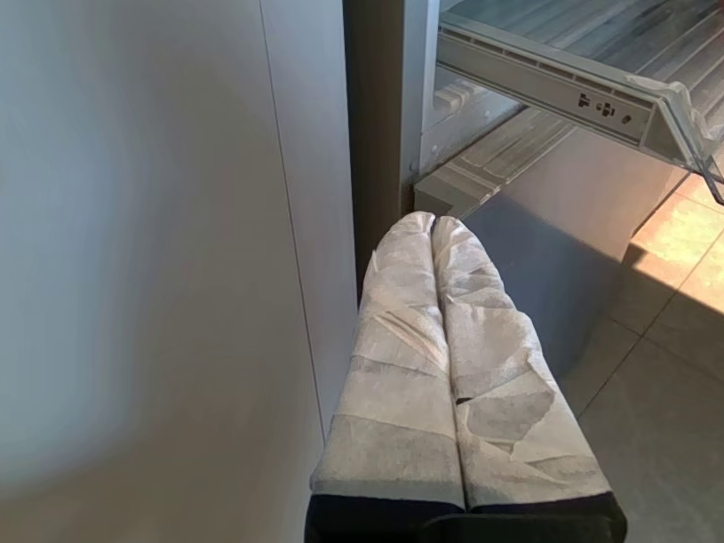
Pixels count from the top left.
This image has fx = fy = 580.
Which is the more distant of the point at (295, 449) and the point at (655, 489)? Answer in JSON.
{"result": "point at (655, 489)"}
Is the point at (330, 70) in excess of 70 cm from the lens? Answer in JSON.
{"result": false}
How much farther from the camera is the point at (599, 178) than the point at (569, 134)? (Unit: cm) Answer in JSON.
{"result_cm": 16.4}
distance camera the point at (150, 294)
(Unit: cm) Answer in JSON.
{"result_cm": 41.3}
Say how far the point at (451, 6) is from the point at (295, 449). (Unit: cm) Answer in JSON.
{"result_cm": 51.7}
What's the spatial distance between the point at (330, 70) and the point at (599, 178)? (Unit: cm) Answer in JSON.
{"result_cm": 47.2}
